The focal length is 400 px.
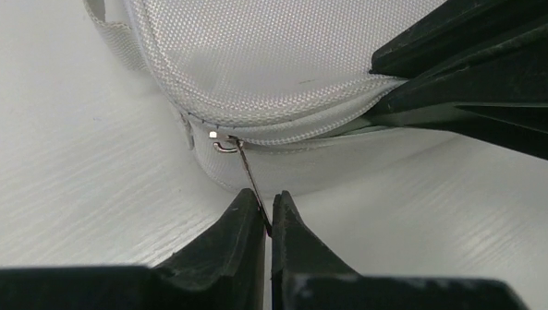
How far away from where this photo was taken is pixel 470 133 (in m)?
0.131

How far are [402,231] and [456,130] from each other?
105 millimetres

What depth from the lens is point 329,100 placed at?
137mm

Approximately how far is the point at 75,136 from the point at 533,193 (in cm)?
27.2

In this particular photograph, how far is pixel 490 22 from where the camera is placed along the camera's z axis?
0.350ft

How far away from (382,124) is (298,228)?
0.062m

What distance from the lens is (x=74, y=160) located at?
211 millimetres

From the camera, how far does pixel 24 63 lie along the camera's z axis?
0.734 ft

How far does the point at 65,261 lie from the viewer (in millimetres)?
196

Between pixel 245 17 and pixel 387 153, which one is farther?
pixel 387 153

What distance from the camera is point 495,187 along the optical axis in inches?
9.46

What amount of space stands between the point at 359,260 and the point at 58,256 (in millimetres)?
153

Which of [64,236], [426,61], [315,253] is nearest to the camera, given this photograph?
[315,253]

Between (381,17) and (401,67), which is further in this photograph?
(381,17)

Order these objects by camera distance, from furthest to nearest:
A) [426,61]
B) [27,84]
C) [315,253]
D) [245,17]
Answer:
1. [27,84]
2. [245,17]
3. [426,61]
4. [315,253]

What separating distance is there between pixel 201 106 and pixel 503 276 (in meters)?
0.197

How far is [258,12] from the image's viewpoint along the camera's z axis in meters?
0.154

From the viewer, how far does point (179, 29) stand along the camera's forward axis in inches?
5.81

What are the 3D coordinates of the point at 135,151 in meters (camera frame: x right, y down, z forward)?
(-0.076, -0.002, 0.217)

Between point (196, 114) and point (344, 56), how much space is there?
60 millimetres

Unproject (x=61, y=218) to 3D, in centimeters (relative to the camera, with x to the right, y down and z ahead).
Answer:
(-10.8, 3.2, 20.2)

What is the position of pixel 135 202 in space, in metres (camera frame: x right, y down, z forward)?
(-0.073, 0.025, 0.209)

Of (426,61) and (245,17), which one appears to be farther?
(245,17)
